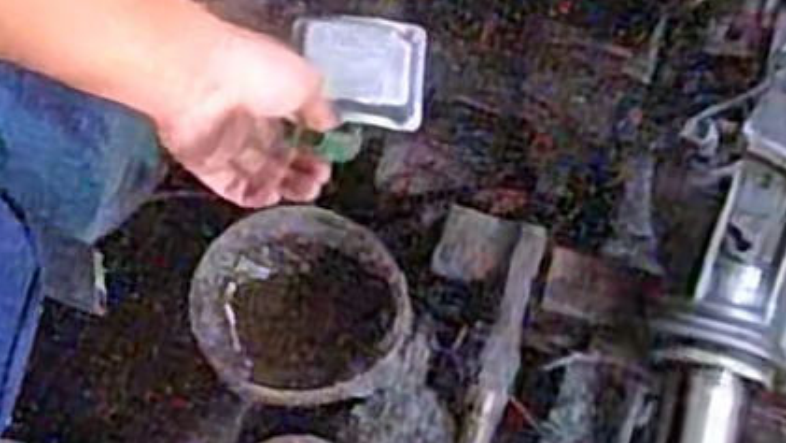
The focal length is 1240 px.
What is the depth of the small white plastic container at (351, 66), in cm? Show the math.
Endpoints: (291, 40), (427, 40)
Physical span ≈ 8.8 cm
Span in the image = 427 - 291 = 136 px
Distance from the camera = focal length × physical span / span in the image = 1240 × 8.8 / 136 = 80.2 cm
